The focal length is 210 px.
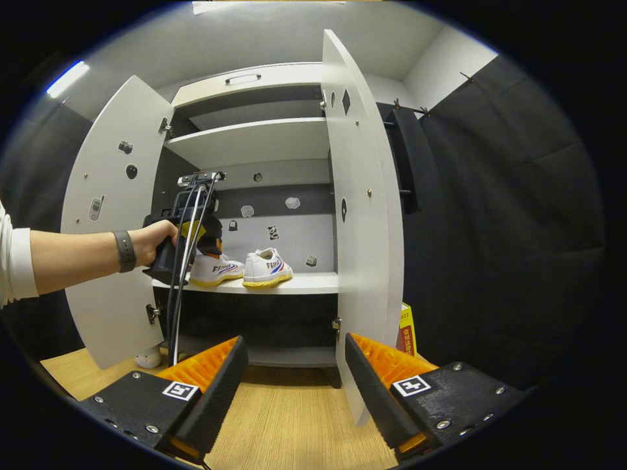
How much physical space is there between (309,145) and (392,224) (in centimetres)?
54.1

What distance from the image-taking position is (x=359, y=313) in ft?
0.79

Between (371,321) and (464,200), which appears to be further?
(464,200)

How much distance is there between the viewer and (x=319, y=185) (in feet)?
2.35

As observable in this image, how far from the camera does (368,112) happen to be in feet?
0.57

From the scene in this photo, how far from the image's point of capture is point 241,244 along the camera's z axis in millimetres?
698

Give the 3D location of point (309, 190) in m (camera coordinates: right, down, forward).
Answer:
(-0.013, -0.177, 0.714)

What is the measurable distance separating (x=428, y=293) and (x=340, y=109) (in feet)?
2.94

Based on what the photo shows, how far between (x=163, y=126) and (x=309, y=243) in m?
0.64

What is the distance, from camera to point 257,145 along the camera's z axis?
0.57 metres

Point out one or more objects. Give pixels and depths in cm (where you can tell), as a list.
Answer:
- shoe cabinet (258, 137): 51.8 cm
- wooden floor (284, 418)

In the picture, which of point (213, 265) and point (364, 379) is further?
point (213, 265)

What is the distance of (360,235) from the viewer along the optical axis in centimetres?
24.9

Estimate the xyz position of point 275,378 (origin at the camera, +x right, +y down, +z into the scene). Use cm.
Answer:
(-9.1, 45.2, 44.3)

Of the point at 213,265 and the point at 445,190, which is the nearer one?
the point at 213,265

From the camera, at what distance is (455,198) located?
2.631ft

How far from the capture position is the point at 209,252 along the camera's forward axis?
1.355ft

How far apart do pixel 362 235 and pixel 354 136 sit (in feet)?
0.46
